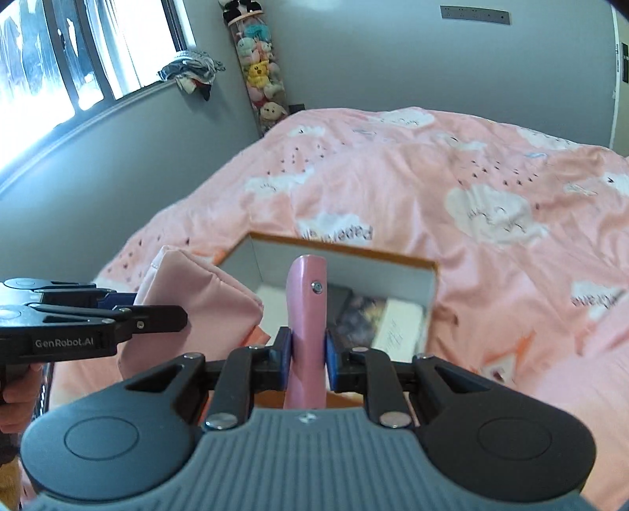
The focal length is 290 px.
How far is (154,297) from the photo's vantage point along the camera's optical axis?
0.180 metres

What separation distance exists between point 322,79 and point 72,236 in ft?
6.077

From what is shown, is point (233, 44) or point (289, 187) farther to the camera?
point (233, 44)

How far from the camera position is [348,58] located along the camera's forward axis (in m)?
1.647

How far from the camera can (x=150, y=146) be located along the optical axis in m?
1.396

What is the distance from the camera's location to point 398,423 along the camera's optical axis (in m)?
0.054

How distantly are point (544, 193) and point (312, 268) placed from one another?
651 millimetres

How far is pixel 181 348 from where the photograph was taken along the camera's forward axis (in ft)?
0.613

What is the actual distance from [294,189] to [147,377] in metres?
0.610

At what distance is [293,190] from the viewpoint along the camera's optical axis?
0.652 meters

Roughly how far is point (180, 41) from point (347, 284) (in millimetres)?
2010

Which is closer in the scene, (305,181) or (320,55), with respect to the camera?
(305,181)

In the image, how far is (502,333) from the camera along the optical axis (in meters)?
0.340

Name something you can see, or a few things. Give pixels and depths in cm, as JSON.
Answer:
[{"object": "books", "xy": [366, 315], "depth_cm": 42.3}, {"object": "pink case", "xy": [306, 327], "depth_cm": 11.8}]

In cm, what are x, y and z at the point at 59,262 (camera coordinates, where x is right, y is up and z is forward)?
(-122.9, -2.3, 102.5)

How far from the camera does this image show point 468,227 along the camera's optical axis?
0.508 metres

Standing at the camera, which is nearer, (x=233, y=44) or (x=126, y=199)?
(x=126, y=199)

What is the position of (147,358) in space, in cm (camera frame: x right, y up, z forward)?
(-11.8, -7.1, 17.4)
